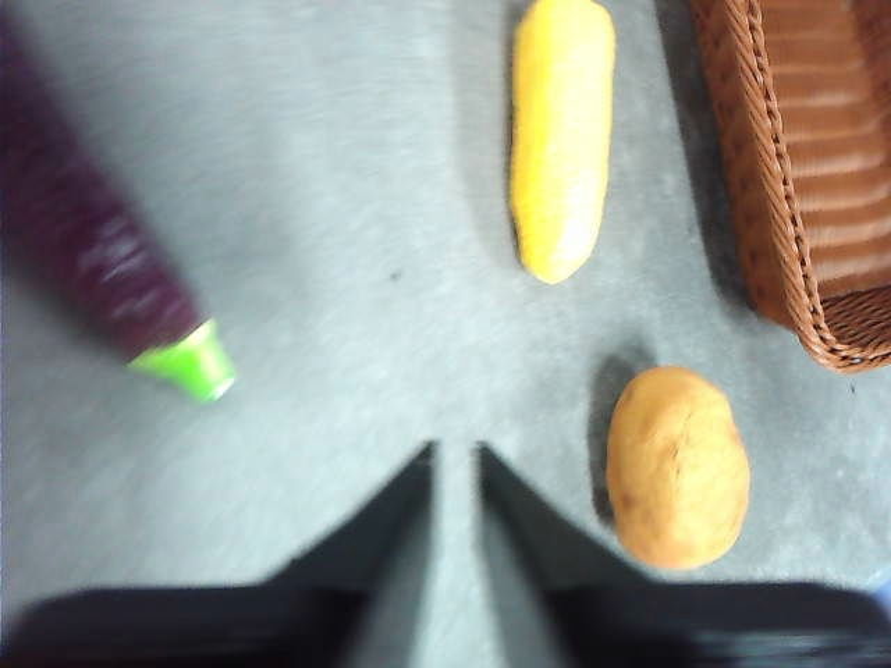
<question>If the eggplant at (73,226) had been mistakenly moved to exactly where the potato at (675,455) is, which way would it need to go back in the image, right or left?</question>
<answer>left</answer>
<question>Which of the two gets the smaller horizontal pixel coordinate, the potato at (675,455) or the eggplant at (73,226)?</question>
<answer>the eggplant</answer>
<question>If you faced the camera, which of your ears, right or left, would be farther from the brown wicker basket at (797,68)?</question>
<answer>right</answer>
